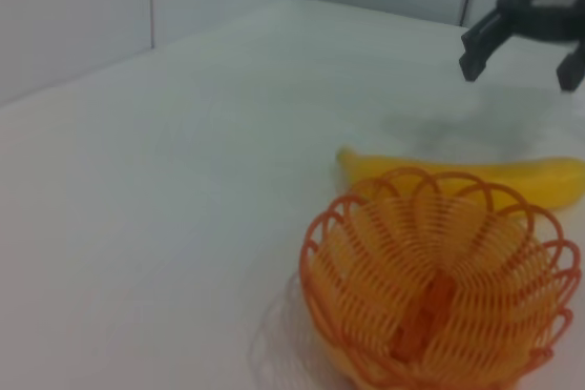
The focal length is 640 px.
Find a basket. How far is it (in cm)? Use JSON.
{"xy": [434, 290], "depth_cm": 35.3}
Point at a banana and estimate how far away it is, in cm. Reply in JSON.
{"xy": [551, 184], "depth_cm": 44.4}
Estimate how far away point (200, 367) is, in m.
0.310
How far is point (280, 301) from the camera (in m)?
0.355
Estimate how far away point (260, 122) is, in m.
0.566
